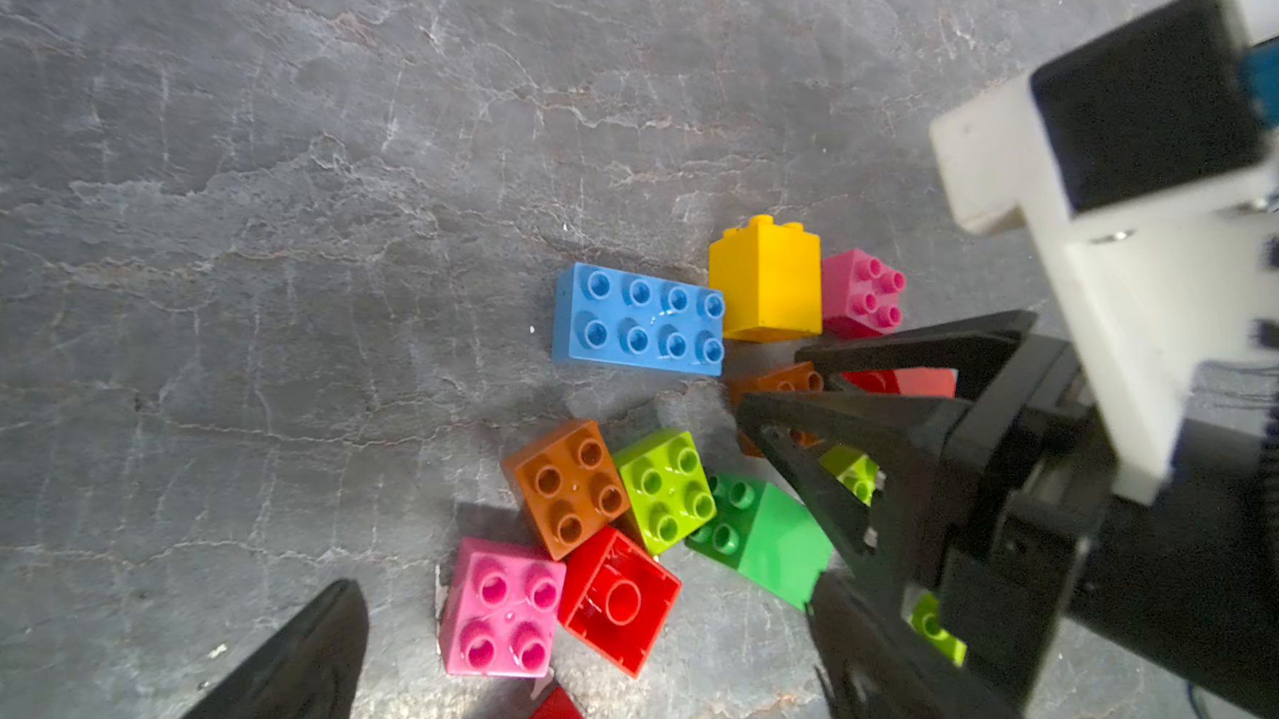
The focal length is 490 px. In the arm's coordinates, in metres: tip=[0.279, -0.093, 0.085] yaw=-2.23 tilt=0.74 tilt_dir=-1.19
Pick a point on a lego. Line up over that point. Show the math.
Lego: at (633, 320)
Spot straight below the gripper: (486, 522)
Gap right in the image ≈ 0.046 m
Gap up in the image ≈ 0.065 m
Image right, in the arm's axes = (cos(yaw), sin(yaw)) = (cos(-2.23), sin(-2.23)) = (-0.612, -0.790)
Image up, in the arm's axes = (-sin(yaw), cos(yaw)) = (0.790, -0.612)
Move = gap right × image right + gap up × image up = 0.046 × (-0.612, -0.790) + 0.065 × (0.790, -0.612) = (0.023, -0.076) m
New position = tip + move = (0.279, -0.093) + (0.023, -0.076) = (0.302, -0.169) m
Distance to move = √(0.023² + (-0.076)²) = 0.079 m
Lined up already (within 0.02 m)? 0.079 ≥ 0.02, so no
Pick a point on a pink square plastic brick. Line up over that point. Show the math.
Pink square plastic brick: at (508, 582)
Spot straight below the gripper: (486, 522)
Gap right in the image ≈ 0.001 m
Gap up in the image ≈ -0.012 m
Image right, in the arm's axes = (cos(yaw), sin(yaw)) = (cos(-2.23), sin(-2.23)) = (-0.612, -0.790)
Image up, in the arm's axes = (-sin(yaw), cos(yaw)) = (0.790, -0.612)
Move = gap right × image right + gap up × image up = 0.001 × (-0.612, -0.790) + (-0.012) × (0.790, -0.612) = (-0.010, 0.007) m
New position = tip + move = (0.279, -0.093) + (-0.010, 0.007) = (0.269, -0.086) m
Distance to move = √((-0.010)² + 0.007²) = 0.012 m
Lined up already (within 0.02 m)? 0.012 < 0.02, so yes
